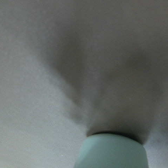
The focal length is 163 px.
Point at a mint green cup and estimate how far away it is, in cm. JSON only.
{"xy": [112, 154], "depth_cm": 11.7}
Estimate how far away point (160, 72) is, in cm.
7.3
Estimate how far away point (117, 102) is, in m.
0.099
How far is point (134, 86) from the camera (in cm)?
8.4
